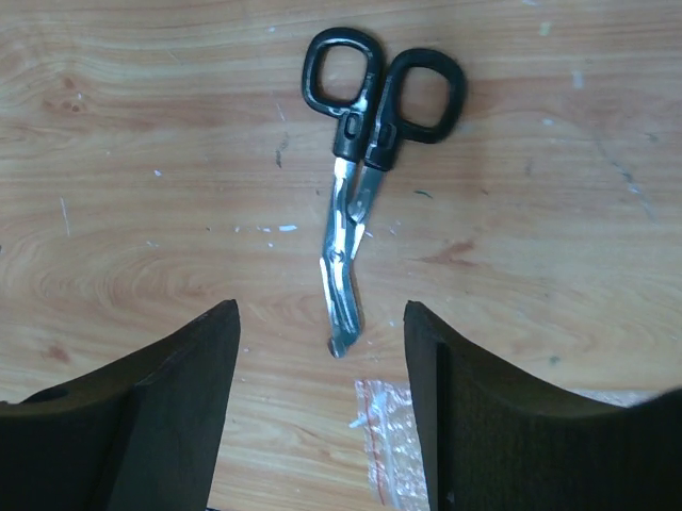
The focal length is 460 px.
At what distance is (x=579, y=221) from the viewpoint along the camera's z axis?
175 mm

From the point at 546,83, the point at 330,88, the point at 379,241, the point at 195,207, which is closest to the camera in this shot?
the point at 546,83

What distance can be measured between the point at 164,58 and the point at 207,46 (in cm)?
2.2

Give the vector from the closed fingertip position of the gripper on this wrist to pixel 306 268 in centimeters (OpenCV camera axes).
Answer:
(-1.0, -1.2, 6.9)

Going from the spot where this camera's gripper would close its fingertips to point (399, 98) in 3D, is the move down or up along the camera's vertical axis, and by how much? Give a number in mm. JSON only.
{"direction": "up", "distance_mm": 79}

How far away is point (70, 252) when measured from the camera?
258 millimetres

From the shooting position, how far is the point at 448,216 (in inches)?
7.44

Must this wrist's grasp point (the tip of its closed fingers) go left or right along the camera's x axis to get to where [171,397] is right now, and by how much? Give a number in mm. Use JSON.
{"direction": "left", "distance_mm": 26}

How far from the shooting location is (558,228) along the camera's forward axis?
17.8cm

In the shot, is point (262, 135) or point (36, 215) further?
point (36, 215)

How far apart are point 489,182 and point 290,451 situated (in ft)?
0.632

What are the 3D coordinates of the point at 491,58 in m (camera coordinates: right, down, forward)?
(0.054, -0.070, 0.162)

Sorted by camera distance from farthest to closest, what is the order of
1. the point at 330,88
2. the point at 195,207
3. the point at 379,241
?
the point at 195,207 → the point at 379,241 → the point at 330,88

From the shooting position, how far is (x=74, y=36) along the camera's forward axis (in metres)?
0.204

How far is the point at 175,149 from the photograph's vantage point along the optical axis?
21.2cm

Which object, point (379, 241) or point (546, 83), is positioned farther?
point (379, 241)

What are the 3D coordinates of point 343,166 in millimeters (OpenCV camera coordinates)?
(1, -37, 191)

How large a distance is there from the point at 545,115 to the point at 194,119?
14.5cm

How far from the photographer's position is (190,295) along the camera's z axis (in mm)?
245

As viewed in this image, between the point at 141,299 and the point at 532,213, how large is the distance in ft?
0.678

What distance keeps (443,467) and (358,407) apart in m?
0.154

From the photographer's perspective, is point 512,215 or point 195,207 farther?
point 195,207

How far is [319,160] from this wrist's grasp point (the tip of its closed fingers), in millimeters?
75

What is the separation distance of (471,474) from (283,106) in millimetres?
158

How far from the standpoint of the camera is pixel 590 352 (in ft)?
0.638

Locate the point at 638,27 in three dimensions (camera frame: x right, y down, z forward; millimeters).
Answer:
(96, -74, 147)

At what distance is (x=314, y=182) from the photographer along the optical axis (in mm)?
199
